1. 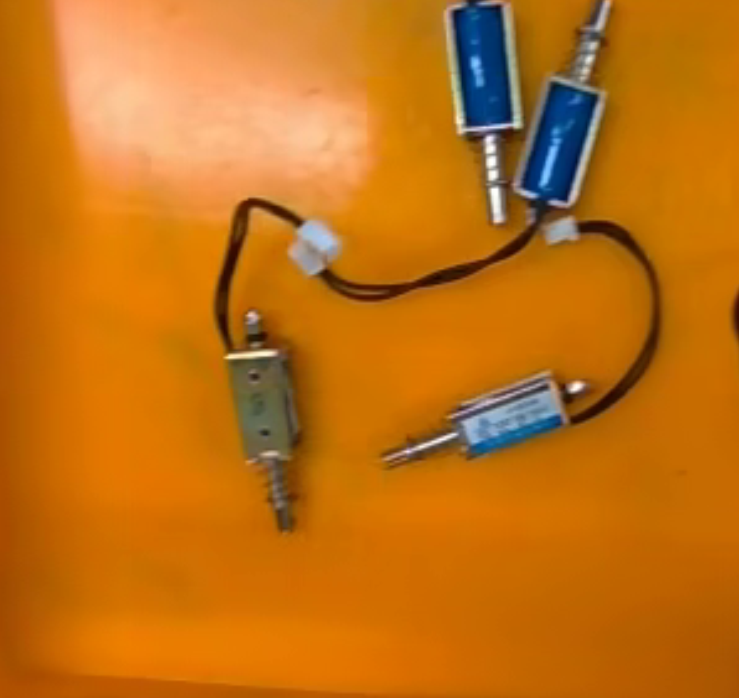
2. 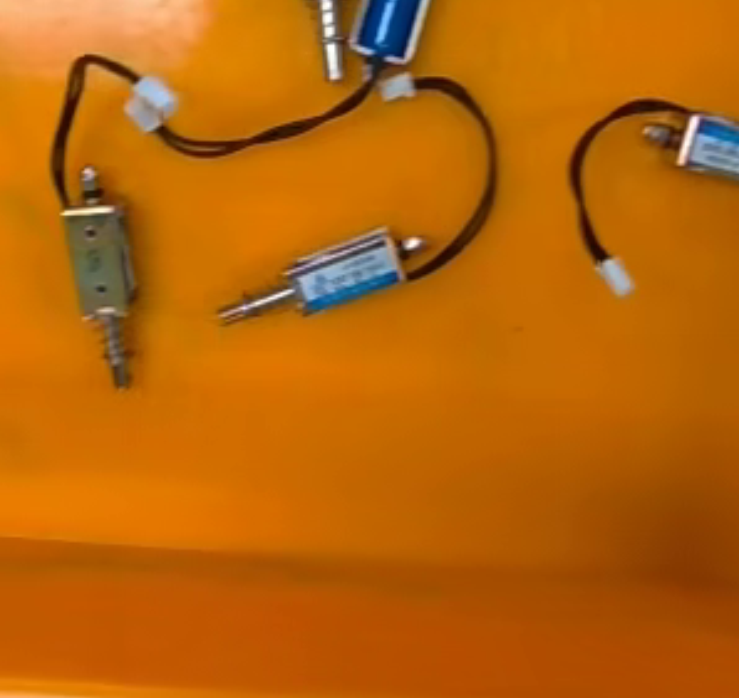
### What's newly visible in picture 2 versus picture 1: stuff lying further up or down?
Down.

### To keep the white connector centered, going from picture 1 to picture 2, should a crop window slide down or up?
Up.

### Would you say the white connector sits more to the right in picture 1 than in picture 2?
Yes.

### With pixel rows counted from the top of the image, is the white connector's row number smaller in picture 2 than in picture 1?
Yes.

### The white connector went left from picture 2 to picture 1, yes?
No.

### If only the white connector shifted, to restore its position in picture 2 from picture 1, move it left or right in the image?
Left.

